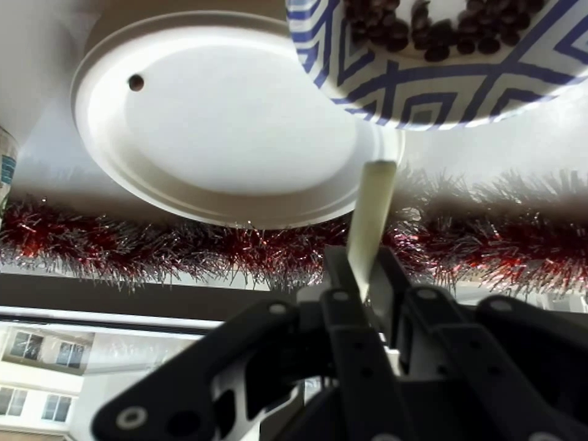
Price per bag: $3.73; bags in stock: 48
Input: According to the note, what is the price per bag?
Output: The price per bag is $3.73.
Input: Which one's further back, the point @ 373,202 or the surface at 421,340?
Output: The point @ 373,202
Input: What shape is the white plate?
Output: The white plate is oval.
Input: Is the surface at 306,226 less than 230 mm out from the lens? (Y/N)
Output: N
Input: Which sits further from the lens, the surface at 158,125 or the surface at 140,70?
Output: The surface at 158,125
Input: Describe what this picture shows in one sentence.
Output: A black robotic gripper holds a pale stick-like object near a white plate with one brown bean on it and a blue-and-white patterned dish of brown beans, with red and silver tinsel running alongside.
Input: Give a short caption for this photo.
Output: Robot gripper among beans and tinsel
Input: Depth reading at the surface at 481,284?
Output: 458 mm
